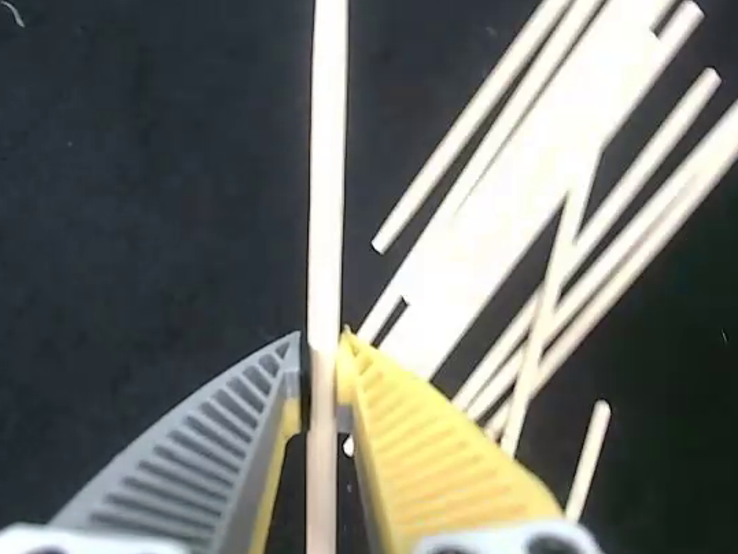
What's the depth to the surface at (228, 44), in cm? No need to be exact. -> 22 centimeters
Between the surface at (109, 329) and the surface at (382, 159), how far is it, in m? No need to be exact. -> 0.12 meters
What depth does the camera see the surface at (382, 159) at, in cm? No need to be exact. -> 23 centimeters
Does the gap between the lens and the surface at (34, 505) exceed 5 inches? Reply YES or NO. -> YES
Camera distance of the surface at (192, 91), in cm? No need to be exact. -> 22 centimeters
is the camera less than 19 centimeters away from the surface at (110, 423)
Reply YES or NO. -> NO
